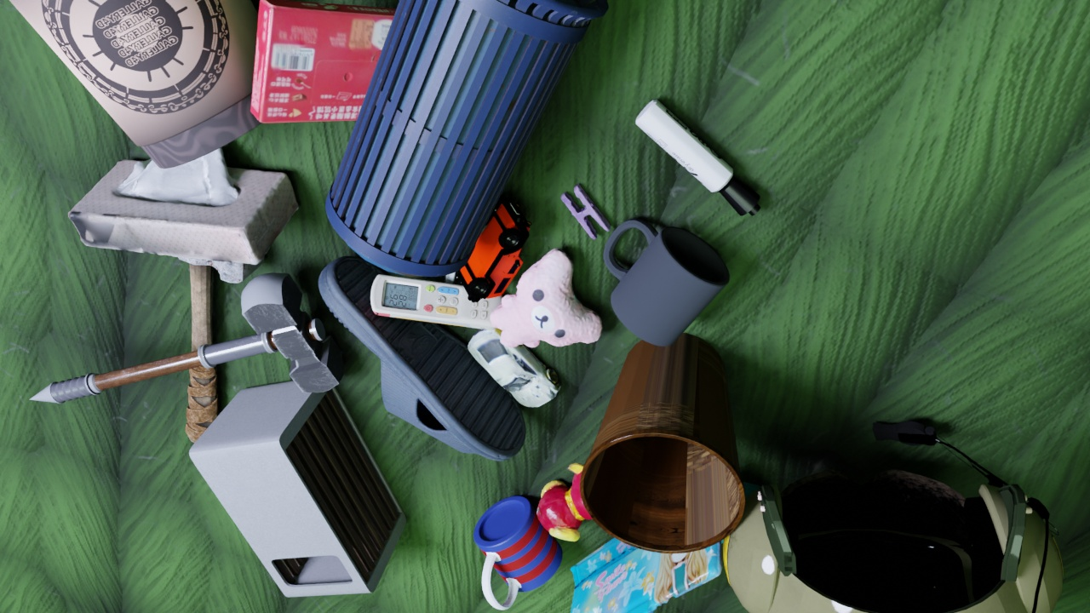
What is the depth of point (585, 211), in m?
0.683
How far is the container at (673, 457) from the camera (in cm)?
69.7
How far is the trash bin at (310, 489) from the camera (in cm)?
88.5
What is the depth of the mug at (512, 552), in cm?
87.6
